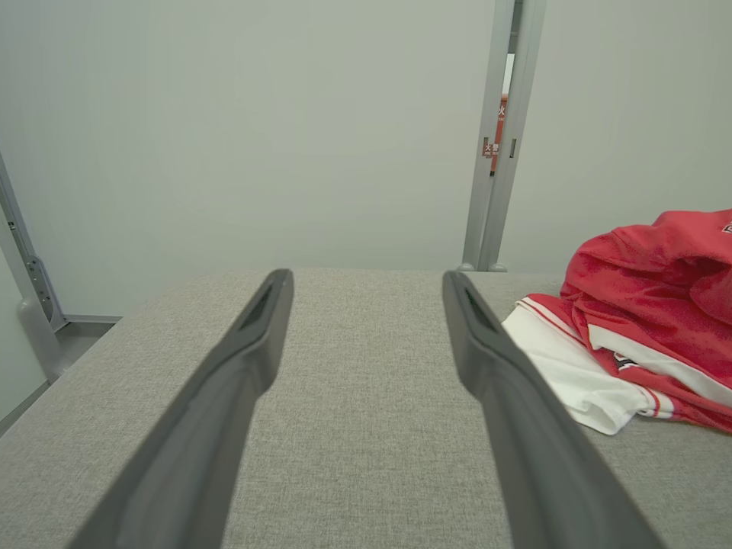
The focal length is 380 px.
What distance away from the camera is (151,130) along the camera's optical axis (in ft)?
2.227

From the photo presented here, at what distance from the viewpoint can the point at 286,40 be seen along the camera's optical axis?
61.3 cm

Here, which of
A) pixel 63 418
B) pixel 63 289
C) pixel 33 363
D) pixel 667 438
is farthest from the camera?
pixel 63 289

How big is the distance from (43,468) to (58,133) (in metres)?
0.715

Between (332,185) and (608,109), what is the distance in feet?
1.701

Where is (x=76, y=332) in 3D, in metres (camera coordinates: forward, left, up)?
(0.892, 0.719, -0.146)

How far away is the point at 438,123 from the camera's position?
2.198 feet

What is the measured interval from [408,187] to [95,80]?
61.2 cm

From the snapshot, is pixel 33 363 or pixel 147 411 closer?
pixel 147 411

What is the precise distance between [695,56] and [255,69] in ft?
2.488

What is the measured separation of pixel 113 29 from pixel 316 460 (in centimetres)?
77.2

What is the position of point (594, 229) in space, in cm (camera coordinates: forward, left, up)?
(75.3, -46.1, 9.1)

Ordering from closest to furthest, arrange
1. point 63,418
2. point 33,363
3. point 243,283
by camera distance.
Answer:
point 63,418 → point 243,283 → point 33,363

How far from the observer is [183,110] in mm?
664

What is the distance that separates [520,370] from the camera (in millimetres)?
74

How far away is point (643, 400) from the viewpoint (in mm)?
264

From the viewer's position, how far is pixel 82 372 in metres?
0.328

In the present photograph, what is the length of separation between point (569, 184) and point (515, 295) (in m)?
0.413

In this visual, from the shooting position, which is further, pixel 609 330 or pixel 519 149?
pixel 519 149

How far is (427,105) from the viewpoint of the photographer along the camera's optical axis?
656mm

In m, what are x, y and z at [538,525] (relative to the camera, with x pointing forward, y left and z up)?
(0.055, -0.025, -0.037)

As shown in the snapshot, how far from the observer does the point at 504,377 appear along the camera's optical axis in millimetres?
73

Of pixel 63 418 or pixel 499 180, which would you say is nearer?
pixel 63 418
